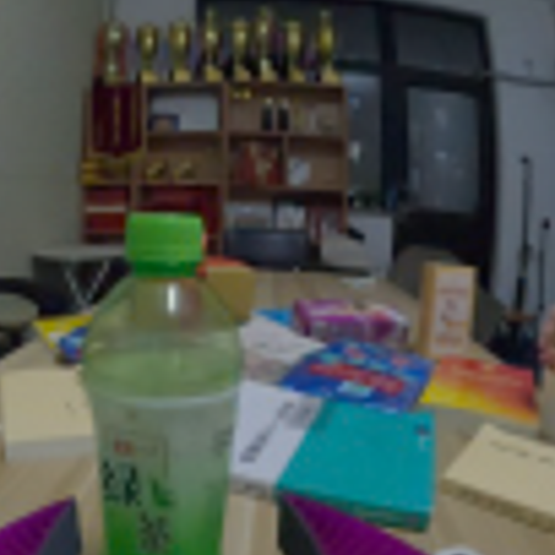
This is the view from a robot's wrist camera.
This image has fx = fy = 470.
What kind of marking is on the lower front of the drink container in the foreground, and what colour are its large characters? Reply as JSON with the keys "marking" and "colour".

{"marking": "Chinese characters", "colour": "black"}

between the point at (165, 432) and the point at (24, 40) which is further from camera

The point at (24, 40)

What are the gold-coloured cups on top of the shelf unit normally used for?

They are trophies, normally given as awards for winning or doing well in a competition.

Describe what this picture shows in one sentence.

A green-capped plastic bottle stands on a cluttered table of books, packets and boxes, with a wooden shelf unit topped by gold trophies in the background.

